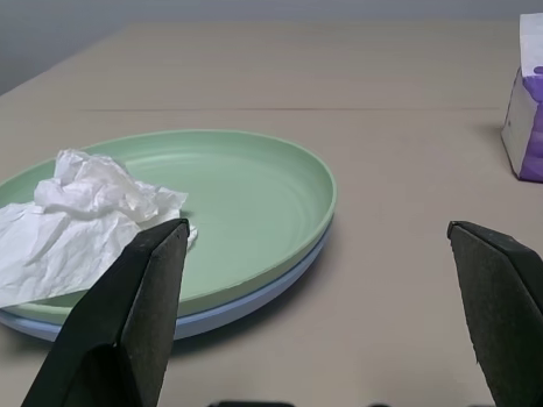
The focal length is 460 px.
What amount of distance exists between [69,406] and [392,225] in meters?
0.229

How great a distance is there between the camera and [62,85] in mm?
566

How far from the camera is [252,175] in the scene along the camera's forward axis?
287 millimetres

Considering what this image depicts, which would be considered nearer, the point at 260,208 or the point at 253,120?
the point at 260,208

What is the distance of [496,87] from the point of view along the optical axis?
20.18 inches

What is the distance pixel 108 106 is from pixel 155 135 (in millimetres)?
190

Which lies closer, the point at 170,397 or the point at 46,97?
the point at 170,397

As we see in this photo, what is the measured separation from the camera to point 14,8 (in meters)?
1.390

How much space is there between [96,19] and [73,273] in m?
1.444

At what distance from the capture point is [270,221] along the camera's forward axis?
0.246 meters

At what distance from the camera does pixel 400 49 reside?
2.309 ft

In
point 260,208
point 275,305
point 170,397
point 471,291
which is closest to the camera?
point 471,291

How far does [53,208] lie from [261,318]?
0.101 metres

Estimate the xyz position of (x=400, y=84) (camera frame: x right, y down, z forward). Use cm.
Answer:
(15.2, -14.1, 53.5)

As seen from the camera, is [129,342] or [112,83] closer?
[129,342]

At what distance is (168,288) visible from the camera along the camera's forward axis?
4.03 inches

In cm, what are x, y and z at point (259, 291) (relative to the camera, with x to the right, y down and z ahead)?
(-0.5, 3.6, 18.7)

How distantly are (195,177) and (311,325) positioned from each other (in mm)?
136

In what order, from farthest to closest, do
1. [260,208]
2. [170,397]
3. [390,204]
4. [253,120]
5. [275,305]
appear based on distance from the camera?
[253,120] → [390,204] → [260,208] → [275,305] → [170,397]

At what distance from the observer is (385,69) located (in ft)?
1.958

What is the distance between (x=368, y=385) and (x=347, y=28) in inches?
32.72

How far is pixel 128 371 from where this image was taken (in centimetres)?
7.8

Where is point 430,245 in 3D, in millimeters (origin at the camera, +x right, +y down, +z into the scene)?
(88, 23, 252)
